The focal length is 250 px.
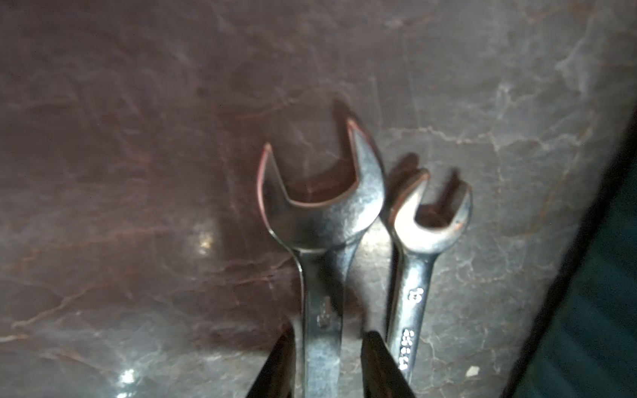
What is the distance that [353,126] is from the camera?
67 millimetres

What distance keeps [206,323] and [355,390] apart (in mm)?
72

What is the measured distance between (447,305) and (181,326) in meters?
0.098

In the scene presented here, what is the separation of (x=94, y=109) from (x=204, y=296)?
56mm

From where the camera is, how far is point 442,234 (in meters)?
0.078

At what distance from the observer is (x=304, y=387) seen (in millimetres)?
102

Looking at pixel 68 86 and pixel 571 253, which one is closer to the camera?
pixel 68 86

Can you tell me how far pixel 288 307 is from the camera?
8.9 cm

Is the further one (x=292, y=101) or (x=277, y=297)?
(x=277, y=297)

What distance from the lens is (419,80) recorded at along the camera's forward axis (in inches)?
2.56

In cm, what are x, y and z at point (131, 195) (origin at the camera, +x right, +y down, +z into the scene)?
(-4.9, -0.1, 6.9)

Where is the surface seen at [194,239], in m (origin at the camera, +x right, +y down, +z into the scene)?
(-0.036, 0.011, 0.075)

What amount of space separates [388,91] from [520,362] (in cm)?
14.1

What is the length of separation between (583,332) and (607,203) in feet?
0.147

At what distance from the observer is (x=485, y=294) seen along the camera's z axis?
9.9 centimetres

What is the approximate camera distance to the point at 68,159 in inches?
2.51

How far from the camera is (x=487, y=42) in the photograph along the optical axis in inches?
2.49

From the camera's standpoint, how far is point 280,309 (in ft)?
0.293

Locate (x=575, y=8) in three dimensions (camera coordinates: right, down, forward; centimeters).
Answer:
(6.6, -4.6, 6.2)

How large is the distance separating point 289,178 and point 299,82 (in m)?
0.023
